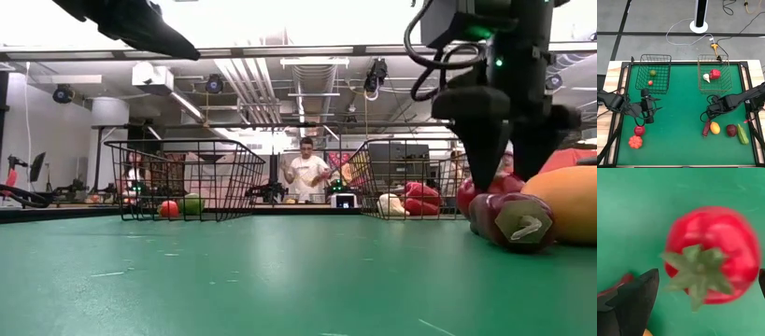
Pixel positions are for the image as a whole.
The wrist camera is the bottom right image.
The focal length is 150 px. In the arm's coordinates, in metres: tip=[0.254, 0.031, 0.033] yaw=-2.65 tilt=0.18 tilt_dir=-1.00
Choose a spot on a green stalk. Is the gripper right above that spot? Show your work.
Green stalk: at (712, 256)
Going straight down, the gripper lands at: (713, 277)
Offset right in the image ≈ -0.001 m
Offset up in the image ≈ 0.019 m
Image right, in the arm's axes = (cos(yaw), sin(yaw)) = (cos(-2.65), sin(-2.65)) = (-0.882, -0.472)
Image up, in the arm's axes = (-sin(yaw), cos(yaw)) = (0.472, -0.882)
Move = offset right × image right + offset up × image up = -0.001 × (-0.882, -0.472) + 0.019 × (0.472, -0.882) = (0.010, -0.016) m
New position = tip + move = (0.254, 0.031) + (0.010, -0.016) = (0.264, 0.015) m
Distance to move = √(0.010² + (-0.016)²) = 0.019 m
Lined up (within 0.02 m)? 0.019 < 0.02, so yes
